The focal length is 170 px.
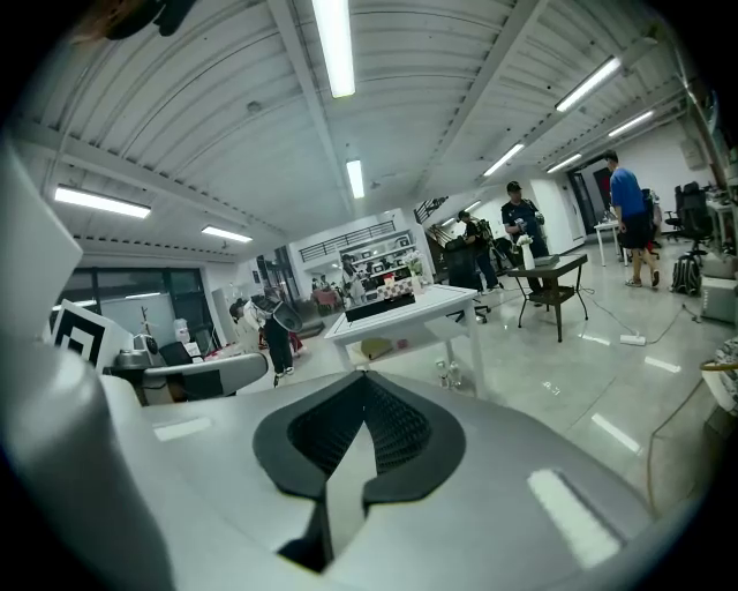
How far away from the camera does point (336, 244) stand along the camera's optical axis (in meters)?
4.794

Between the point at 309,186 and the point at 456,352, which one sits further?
the point at 309,186

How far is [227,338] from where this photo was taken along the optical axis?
3.658 m

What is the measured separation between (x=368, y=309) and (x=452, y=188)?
5.038 m

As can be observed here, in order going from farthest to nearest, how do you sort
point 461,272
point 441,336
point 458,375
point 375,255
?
point 375,255 > point 461,272 > point 458,375 > point 441,336

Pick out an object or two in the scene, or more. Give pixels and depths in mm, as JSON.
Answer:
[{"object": "table", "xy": [407, 311], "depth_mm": 862}]

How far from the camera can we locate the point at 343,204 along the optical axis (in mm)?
4026

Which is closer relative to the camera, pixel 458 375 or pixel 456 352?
pixel 458 375

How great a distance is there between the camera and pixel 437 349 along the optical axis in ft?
6.187

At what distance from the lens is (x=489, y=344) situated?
155.5 centimetres

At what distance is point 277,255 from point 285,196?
99.30 inches

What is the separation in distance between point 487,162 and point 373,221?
11.015 ft

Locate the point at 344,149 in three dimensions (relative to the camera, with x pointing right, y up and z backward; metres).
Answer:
(-0.355, 2.068, -2.146)

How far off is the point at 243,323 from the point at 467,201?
7417 millimetres

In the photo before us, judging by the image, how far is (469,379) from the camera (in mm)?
1230

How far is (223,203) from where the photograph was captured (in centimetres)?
224.1

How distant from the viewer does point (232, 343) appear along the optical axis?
11.966 ft

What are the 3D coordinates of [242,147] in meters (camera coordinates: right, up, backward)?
(-1.474, 1.675, -1.424)
